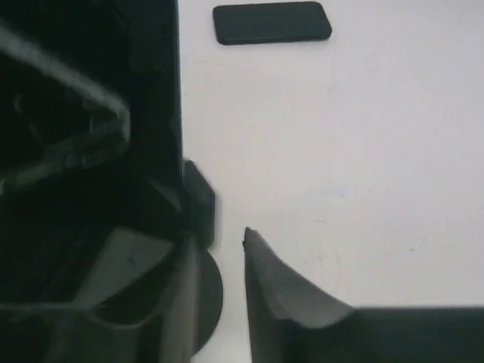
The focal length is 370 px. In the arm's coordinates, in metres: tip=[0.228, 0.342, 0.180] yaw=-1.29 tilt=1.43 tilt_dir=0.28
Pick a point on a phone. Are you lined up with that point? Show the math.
Phone: at (297, 21)
Spot straight below the gripper: (218, 328)
Offset right in the image ≈ 0.100 m
Offset up in the image ≈ 0.376 m
Image right, in the arm's axes = (cos(yaw), sin(yaw)) = (cos(-1.29), sin(-1.29)) = (0.277, -0.961)
Image up, in the arm's axes = (-sin(yaw), cos(yaw)) = (0.961, 0.277)
Move = offset right × image right + offset up × image up = 0.100 × (0.277, -0.961) + 0.376 × (0.961, 0.277) = (0.389, 0.008) m
Target = tip + move = (0.228, 0.342) + (0.389, 0.008) = (0.617, 0.350) m
Length of the move = √(0.389² + 0.008²) = 0.389 m
Lined up (within 0.02 m)? 0.389 ≥ 0.02, so no
